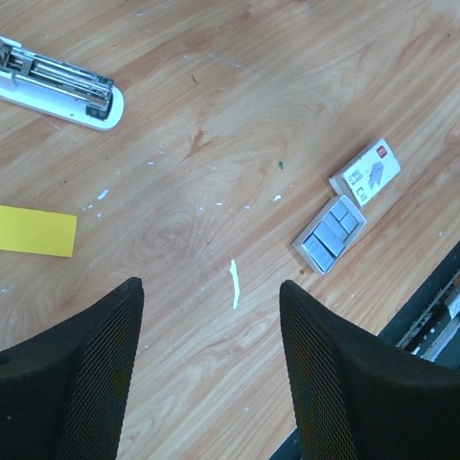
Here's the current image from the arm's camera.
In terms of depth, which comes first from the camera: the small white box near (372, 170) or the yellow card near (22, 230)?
yellow card

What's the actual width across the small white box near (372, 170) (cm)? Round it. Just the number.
3

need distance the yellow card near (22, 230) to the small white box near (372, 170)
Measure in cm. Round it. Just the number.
25

